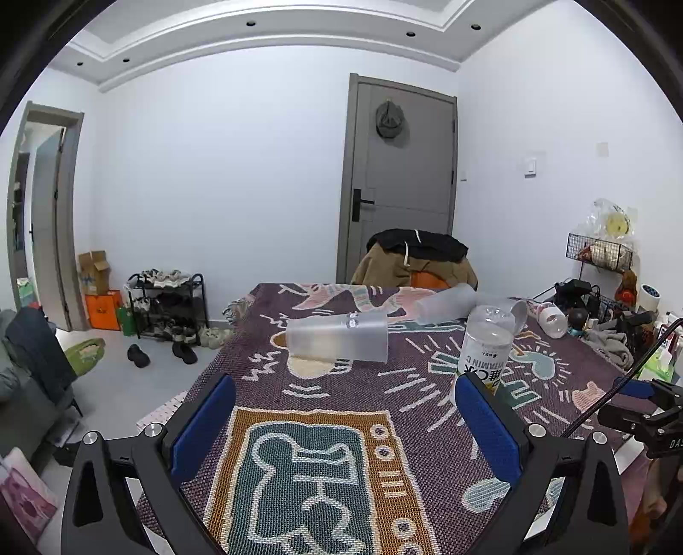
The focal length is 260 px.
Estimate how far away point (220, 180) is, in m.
1.606
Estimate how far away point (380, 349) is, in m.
0.377
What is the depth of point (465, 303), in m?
0.572
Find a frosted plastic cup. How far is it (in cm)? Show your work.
Location: (357, 336)
Endpoints: (286, 337), (387, 337)
Size in the image = 387 - 286 = 101 px
Physical size ≈ 15.3 cm
Depth = focal length * physical size / size in the image = 260 * 15.3 / 101 = 39.4 cm
